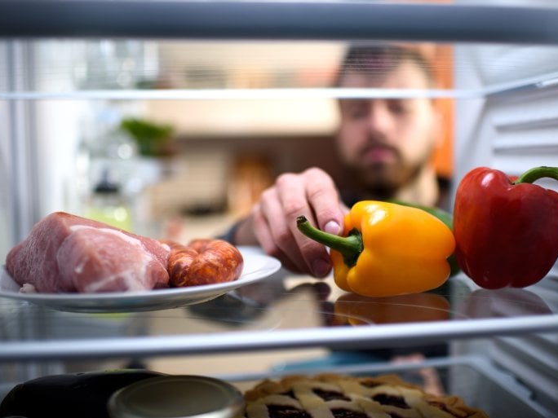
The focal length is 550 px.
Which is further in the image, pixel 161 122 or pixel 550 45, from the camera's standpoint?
pixel 161 122

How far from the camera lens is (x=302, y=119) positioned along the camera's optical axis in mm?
2853

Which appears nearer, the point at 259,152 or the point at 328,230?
the point at 328,230

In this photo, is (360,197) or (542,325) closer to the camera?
(542,325)

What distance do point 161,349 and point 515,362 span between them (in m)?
0.63

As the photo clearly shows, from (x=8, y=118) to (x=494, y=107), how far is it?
2.72 feet

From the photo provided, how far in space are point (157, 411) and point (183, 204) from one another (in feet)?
9.56

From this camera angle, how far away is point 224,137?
10.9 feet

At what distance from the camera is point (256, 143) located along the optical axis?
328cm

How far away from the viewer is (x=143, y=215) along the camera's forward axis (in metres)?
2.42

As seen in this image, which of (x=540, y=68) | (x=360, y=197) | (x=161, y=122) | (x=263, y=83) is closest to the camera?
(x=540, y=68)

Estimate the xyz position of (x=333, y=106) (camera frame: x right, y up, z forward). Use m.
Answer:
(0.28, 0.54, 2.88)

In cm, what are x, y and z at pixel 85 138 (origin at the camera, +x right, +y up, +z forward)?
(-61, 22, 174)

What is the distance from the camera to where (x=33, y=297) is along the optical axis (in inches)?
20.0

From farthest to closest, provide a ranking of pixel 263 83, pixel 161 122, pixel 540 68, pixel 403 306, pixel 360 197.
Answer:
1. pixel 161 122
2. pixel 360 197
3. pixel 263 83
4. pixel 540 68
5. pixel 403 306

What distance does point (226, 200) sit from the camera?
3353 millimetres

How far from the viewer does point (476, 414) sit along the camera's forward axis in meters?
0.65

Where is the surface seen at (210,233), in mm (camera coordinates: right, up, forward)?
(-353, -127, 2865)

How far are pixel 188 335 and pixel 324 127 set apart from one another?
249cm

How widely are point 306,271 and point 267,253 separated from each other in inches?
3.3

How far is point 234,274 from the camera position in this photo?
63 cm

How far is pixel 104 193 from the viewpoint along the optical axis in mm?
1512

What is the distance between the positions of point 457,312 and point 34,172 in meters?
0.90
